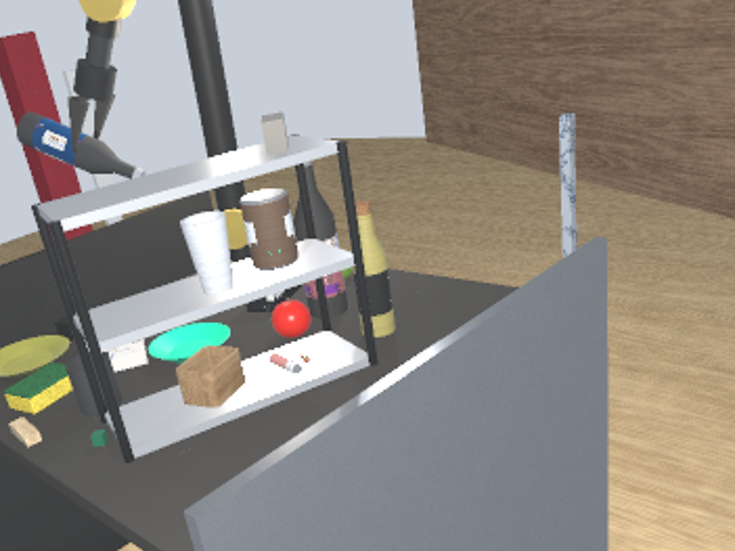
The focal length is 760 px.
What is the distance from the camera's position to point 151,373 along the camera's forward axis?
1.31m

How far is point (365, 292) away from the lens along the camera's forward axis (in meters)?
1.19

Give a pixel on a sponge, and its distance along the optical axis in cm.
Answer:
(38, 388), 123.2 cm

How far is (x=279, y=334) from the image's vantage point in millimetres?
1363

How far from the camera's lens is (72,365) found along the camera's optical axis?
3.958ft

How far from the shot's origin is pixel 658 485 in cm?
192.8

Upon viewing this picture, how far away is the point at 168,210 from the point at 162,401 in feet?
2.76

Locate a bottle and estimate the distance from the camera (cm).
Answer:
(375, 275), 129.4 cm

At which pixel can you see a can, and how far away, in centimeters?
(269, 229), 113.9 centimeters

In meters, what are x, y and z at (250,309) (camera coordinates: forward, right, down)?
(1.527, -0.238, 0.067)

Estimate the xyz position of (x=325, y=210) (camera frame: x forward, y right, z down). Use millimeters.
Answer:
(1394, -77, -117)

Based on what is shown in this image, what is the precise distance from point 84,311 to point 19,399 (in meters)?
0.39

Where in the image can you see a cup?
(210,250)

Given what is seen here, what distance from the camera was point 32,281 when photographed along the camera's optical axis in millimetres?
1652

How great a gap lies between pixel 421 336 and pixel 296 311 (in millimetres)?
225

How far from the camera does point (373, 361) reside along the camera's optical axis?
1.23 meters

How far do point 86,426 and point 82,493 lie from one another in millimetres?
199

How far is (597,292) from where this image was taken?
132.6 centimetres
